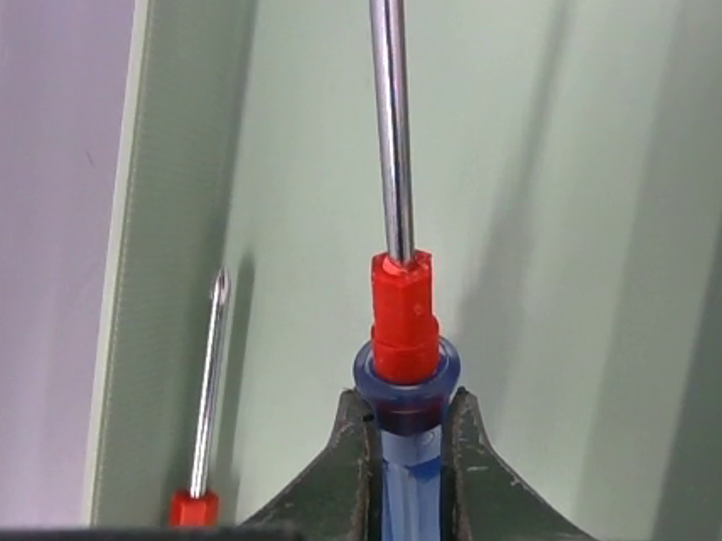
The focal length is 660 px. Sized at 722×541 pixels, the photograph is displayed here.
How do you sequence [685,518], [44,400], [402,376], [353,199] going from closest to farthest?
[402,376] < [685,518] < [353,199] < [44,400]

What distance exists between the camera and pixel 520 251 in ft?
0.56

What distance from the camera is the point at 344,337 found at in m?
0.19

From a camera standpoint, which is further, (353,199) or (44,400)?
(44,400)

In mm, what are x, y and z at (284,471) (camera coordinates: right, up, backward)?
(-23, -61, -199)

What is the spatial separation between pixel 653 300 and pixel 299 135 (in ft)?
0.35

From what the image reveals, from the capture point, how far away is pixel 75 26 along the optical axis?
0.37 meters

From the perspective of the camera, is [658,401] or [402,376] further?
[658,401]

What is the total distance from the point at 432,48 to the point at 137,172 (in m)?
0.08

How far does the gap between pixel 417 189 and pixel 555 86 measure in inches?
1.73

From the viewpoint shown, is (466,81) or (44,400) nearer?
(466,81)

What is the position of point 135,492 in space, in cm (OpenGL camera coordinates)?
(-6.4, -6.4, -19.0)

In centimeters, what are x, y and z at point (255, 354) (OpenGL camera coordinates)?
(-3.1, -2.6, -20.1)

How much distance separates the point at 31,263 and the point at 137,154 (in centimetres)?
23.0

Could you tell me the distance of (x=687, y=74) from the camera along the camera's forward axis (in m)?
0.16

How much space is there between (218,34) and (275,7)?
19 mm

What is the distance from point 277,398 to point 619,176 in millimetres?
115

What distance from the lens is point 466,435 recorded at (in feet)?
0.38

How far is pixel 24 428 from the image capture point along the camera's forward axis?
385mm

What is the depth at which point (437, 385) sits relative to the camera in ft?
0.41

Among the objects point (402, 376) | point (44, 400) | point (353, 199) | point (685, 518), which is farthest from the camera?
point (44, 400)

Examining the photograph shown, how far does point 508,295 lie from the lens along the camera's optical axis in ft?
0.56

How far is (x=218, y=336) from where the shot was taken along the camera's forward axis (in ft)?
0.66
